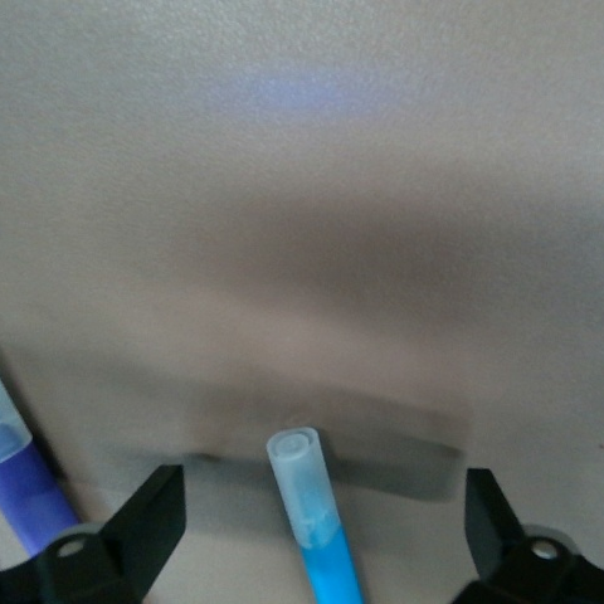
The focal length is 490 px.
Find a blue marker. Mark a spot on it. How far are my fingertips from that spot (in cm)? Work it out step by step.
Where the fingertips would meet: pixel (330, 481), depth ≈ 16.4 cm
Blue marker: pixel (293, 449), depth ≈ 14.3 cm
Forward = object depth − fingertip depth = 14.3 − 16.4 = -2.1 cm
Right of the fingertips ≈ -0.9 cm
Down from the fingertips ≈ -1.7 cm
Distance = √(forward² + right² + down²) = √((-2.1)² + (-0.9)² + (-1.7)²) = 2.8 cm
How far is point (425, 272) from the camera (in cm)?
12.9
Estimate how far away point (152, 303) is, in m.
0.132
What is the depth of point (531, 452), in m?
0.150
